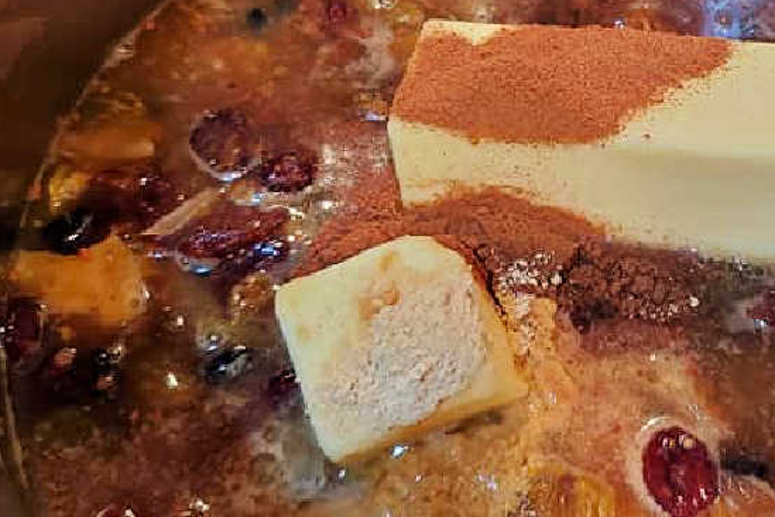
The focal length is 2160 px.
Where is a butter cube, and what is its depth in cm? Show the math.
Location: (395, 346)
Endpoints: (290, 355), (507, 338)
Size in the image = √((507 − 290)² + (355 − 338)²) = 218 px
Physical size ≈ 3.5 cm
Distance from the camera = focal length × physical size / size in the image = 2160 × 3.5 / 218 = 34.7 cm
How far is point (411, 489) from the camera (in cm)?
35.1
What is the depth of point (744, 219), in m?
0.37
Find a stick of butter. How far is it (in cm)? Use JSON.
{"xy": [751, 147], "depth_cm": 36.4}
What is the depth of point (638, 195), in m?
0.37
